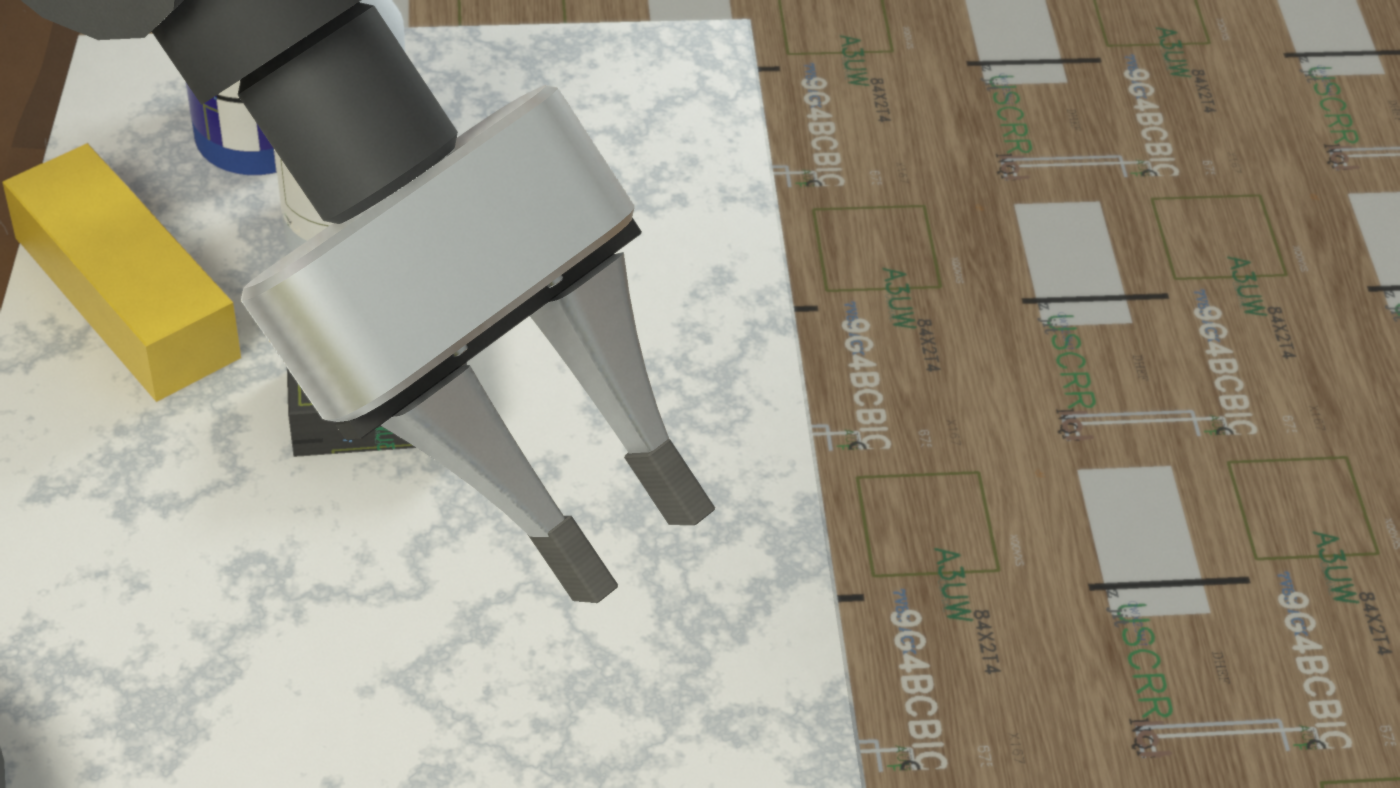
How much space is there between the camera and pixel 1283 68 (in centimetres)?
236.2

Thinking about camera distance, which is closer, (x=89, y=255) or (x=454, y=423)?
(x=454, y=423)

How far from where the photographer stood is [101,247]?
3.361 ft

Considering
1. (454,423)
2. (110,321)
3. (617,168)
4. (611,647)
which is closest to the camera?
(454,423)

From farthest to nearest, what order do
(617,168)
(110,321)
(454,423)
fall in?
(617,168), (110,321), (454,423)

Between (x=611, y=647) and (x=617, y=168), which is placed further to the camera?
(x=617, y=168)

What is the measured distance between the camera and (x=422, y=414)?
0.670 m

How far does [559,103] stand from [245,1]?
0.093m

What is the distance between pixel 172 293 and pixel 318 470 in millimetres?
94

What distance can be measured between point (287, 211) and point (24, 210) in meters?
0.108

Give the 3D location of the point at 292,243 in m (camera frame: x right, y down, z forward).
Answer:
(-0.175, -0.065, 1.072)

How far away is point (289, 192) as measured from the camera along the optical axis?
1.046m

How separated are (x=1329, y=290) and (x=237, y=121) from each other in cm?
132.3

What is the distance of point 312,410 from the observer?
0.982m

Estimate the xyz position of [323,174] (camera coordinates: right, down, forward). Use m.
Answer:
(-0.101, -0.059, 0.668)

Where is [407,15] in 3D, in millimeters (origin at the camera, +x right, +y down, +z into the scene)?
(-277, -358, 2360)

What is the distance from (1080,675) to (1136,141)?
0.605 m

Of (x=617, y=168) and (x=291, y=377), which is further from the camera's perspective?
(x=617, y=168)

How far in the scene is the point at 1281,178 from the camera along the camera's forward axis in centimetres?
226.3

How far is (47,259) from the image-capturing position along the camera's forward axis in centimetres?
104.8

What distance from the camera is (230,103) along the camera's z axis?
107.4 cm

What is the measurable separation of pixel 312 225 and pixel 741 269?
185mm

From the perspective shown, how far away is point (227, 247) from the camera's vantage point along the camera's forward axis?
1077 millimetres
